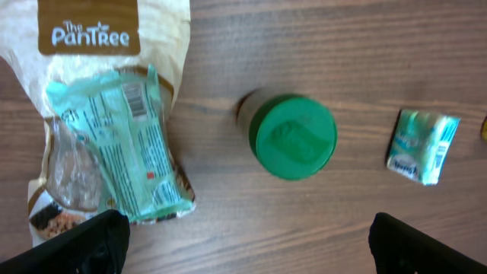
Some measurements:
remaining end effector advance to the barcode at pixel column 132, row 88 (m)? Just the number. 0.108
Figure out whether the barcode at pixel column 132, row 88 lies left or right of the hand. left
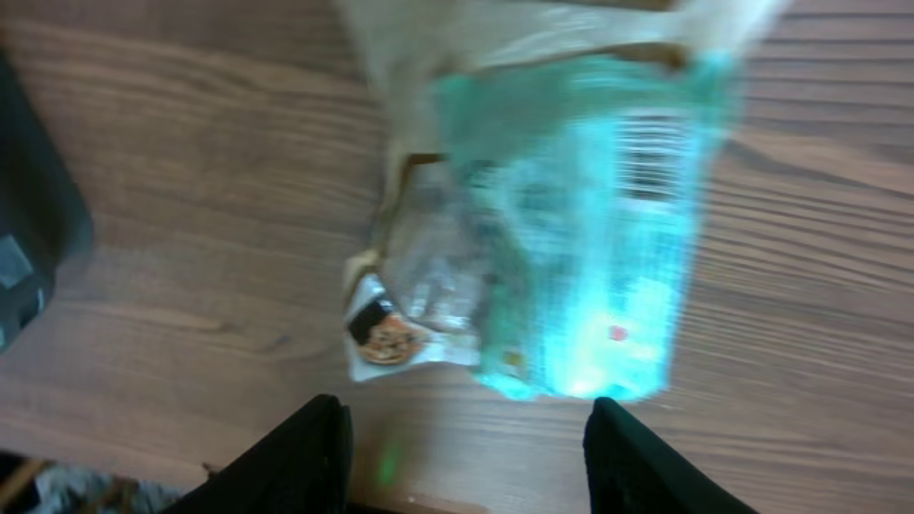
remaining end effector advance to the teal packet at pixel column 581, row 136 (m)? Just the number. 0.052
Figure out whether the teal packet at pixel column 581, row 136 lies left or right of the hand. right
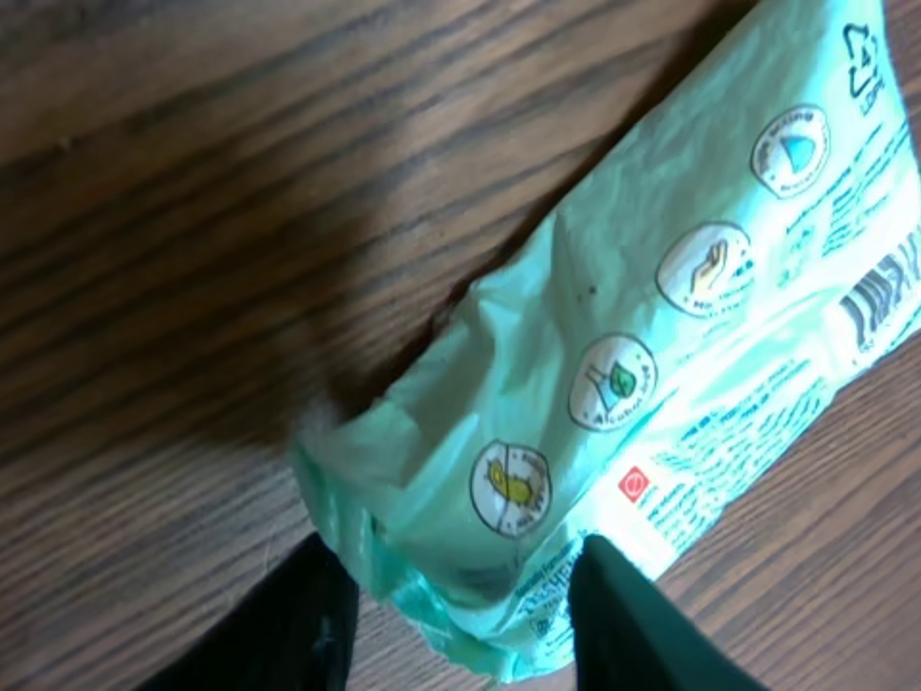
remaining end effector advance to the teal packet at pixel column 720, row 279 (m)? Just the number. 0.016
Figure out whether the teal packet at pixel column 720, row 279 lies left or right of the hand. right
